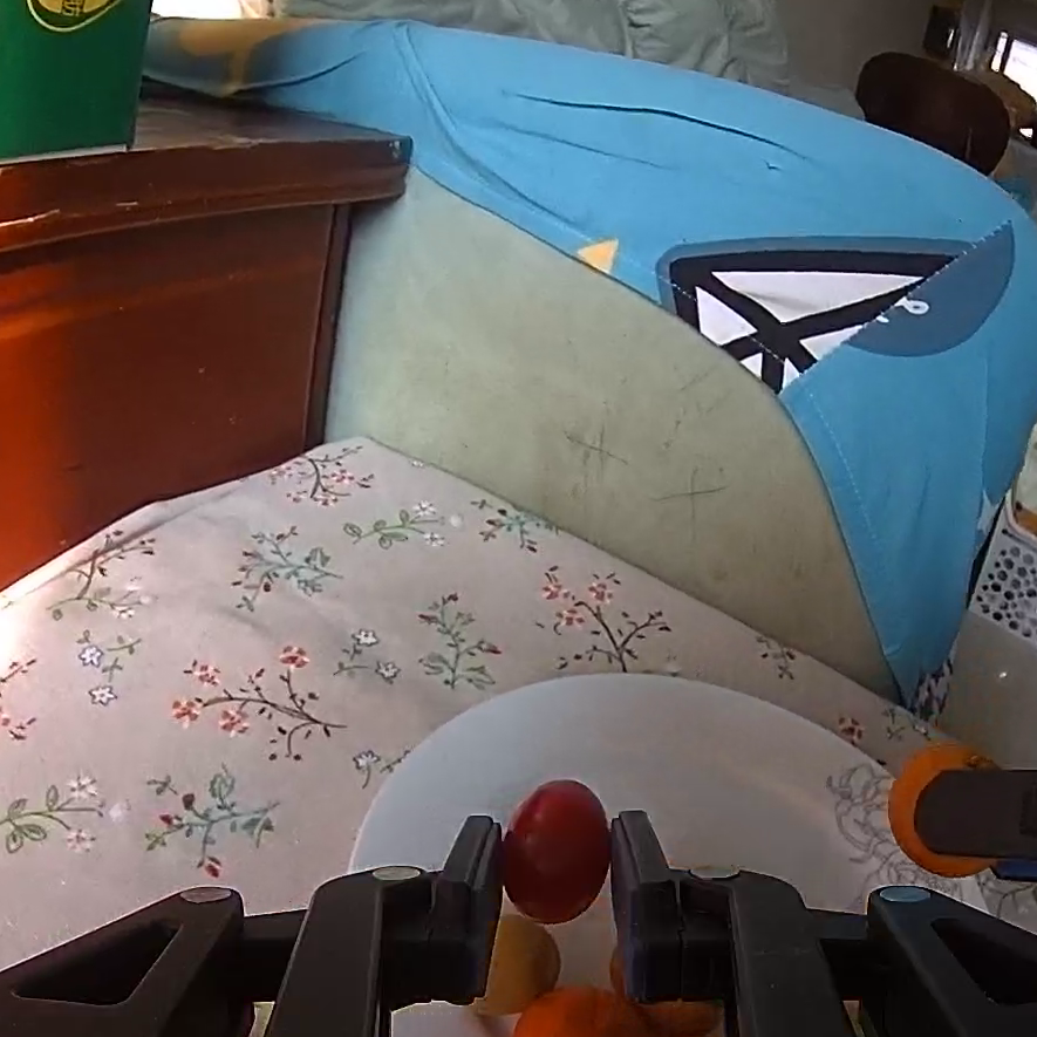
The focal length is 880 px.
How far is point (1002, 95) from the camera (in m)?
1.706
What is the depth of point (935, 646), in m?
0.355
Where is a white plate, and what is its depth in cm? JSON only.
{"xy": [735, 779], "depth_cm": 29.9}
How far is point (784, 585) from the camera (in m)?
0.361
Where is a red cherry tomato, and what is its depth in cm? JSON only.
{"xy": [559, 827], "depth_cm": 14.1}
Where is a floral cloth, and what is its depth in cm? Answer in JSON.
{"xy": [195, 701], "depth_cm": 28.2}
